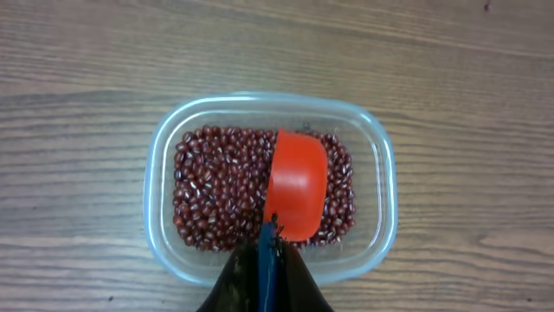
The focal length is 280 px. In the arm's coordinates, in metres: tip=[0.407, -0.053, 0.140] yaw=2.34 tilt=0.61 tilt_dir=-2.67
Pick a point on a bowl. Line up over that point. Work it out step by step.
Bowl: at (254, 109)
Going straight down, the gripper lands at: (244, 227)
Gap right in the image ≈ 0.002 m
Gap up in the image ≈ 0.077 m
Image right, in the arm's axes = (cos(yaw), sin(yaw)) = (cos(2.34), sin(2.34)) = (-0.696, 0.718)
Image up, in the arm's axes = (-sin(yaw), cos(yaw)) = (-0.718, -0.696)
Move = gap right × image right + gap up × image up = 0.002 × (-0.696, 0.718) + 0.077 × (-0.718, -0.696) = (-0.057, -0.052) m
Goal = tip + move = (0.407, -0.053) + (-0.057, -0.052) = (0.350, -0.105) m
Distance to move = √((-0.057)² + (-0.052)²) = 0.077 m
Already lined up (within 0.02 m)? 0.077 ≥ 0.02, so no
